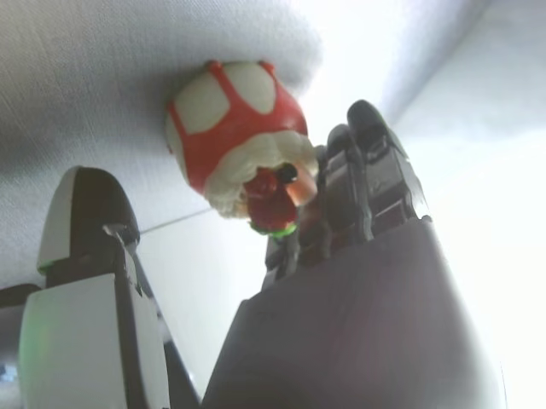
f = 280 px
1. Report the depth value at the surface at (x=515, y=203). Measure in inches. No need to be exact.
From the viewpoint of this photo, the surface at (x=515, y=203) is 8 in away.
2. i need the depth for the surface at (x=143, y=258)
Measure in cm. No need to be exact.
The depth of the surface at (x=143, y=258) is 19 cm.
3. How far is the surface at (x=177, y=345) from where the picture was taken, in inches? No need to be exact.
The z-distance from the camera to the surface at (x=177, y=345) is 7 in.
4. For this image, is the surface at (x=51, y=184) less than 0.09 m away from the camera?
No.
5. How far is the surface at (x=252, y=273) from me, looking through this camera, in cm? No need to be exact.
Relative to the camera, the surface at (x=252, y=273) sits at a depth of 21 cm.
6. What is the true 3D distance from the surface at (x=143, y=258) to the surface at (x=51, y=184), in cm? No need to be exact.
A string stretched from the surface at (x=143, y=258) to the surface at (x=51, y=184) would measure 8 cm.
